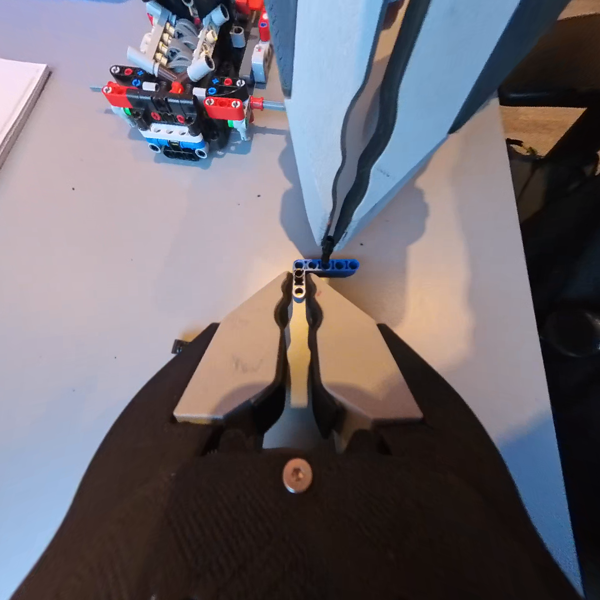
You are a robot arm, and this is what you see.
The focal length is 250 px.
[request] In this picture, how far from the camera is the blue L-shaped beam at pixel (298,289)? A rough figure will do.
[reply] 6 in
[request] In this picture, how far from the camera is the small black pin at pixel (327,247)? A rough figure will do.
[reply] 5 in
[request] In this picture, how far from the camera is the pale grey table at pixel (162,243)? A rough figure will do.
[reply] 6 in
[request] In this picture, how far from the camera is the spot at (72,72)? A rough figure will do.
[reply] 8 in
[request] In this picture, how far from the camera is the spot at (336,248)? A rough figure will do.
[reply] 5 in
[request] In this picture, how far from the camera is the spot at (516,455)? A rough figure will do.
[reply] 5 in
